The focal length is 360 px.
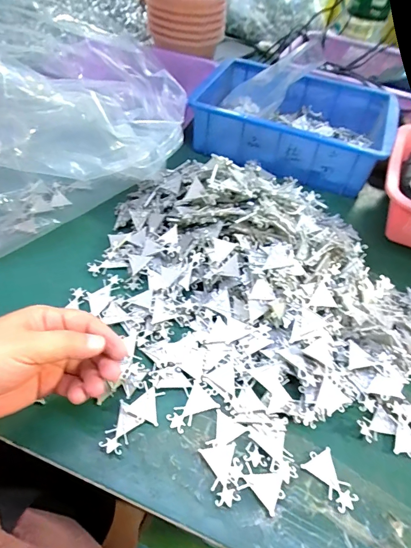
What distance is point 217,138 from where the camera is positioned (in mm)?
564

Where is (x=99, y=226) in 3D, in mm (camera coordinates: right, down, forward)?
(-135, -61, 457)

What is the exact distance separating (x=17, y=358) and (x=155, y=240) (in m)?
0.23

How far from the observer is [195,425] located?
31.1 cm

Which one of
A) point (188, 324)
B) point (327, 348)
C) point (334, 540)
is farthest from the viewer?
point (188, 324)

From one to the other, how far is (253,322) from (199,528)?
172 mm

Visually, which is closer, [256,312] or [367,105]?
[256,312]

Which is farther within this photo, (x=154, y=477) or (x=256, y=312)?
(x=256, y=312)

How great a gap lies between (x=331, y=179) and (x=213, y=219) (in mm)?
248

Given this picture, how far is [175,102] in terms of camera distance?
505 millimetres

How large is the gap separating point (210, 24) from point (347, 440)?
75.5 cm

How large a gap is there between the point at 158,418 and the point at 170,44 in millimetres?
700

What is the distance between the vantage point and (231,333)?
0.35 metres

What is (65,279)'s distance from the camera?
40.1 cm

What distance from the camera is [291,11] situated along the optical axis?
2.971ft

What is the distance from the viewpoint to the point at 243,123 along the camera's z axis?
1.750 feet

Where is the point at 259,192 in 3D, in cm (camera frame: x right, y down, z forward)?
(6.2, -9.5, 41.4)

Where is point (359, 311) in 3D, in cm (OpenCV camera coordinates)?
(15.7, 3.8, 36.5)

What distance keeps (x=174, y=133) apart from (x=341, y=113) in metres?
0.34

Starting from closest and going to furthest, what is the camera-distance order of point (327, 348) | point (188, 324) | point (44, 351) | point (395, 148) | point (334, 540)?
point (44, 351), point (334, 540), point (327, 348), point (188, 324), point (395, 148)

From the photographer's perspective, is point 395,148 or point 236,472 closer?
point 236,472

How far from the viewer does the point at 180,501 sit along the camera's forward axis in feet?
0.90

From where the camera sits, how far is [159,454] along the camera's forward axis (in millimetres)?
294
